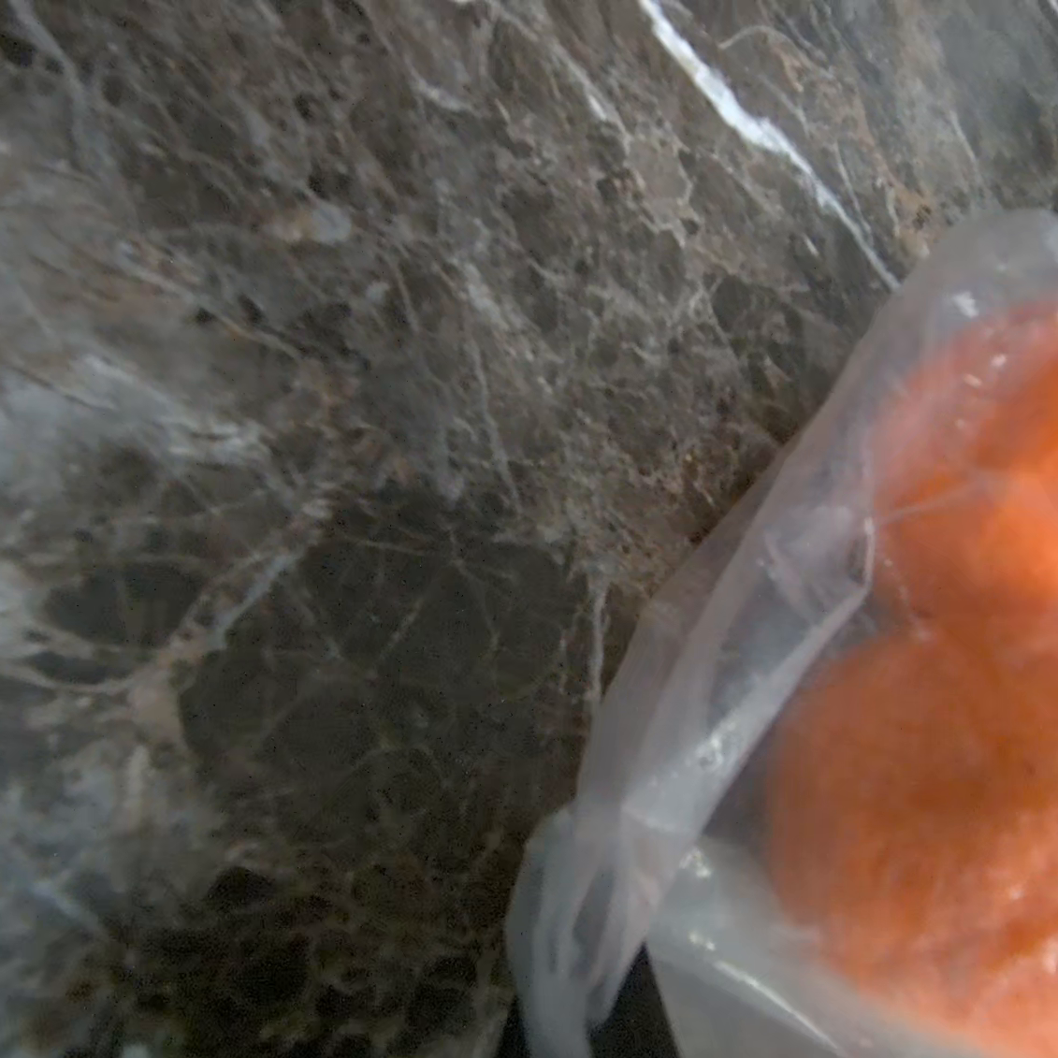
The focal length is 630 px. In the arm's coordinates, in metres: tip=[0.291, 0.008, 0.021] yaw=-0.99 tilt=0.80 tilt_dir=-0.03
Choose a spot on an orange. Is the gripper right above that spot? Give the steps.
Orange: at (1041, 851)
Where the gripper would land: (546, 883)
Offset right in the picture: about 0.040 m
Offset up in the picture: about 0.012 m
Picture right, in the arm's axes = (cos(yaw), sin(yaw)) = (cos(-0.99), sin(-0.99)) = (0.549, -0.836)
Picture up, in the arm's axes = (-sin(yaw), cos(yaw)) = (0.836, 0.549)
Move = offset right * picture right + offset up * picture up = 0.040 * (0.549, -0.836) + 0.012 * (0.836, 0.549) = (0.032, -0.027) m
Goal = tip + move = (0.291, 0.008) + (0.032, -0.027) = (0.323, -0.019) m
Length of the move = sqrt(0.032^2 + (-0.027)^2) = 0.042 m
Lined up (within 0.02 m)? 0.042 >= 0.02, so no
